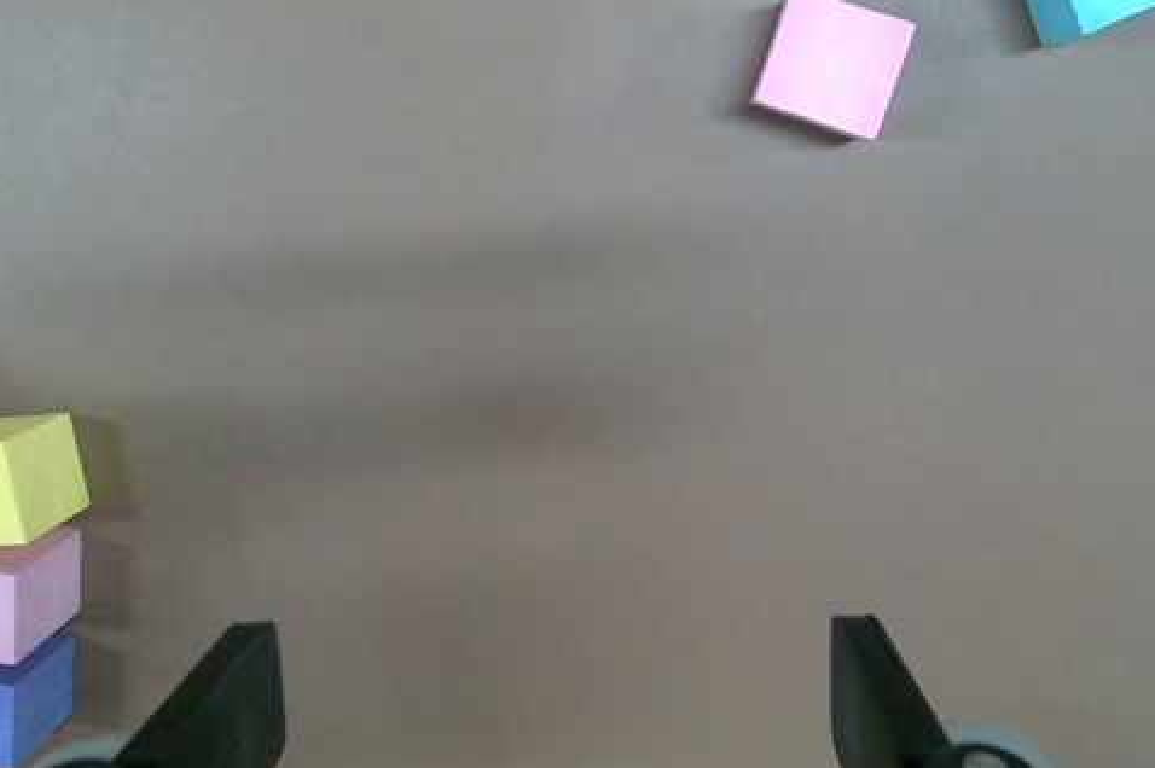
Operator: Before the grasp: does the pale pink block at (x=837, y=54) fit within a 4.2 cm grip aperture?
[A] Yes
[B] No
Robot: [B] No
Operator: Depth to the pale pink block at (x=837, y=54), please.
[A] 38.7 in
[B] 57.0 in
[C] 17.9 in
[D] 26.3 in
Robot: [C] 17.9 in
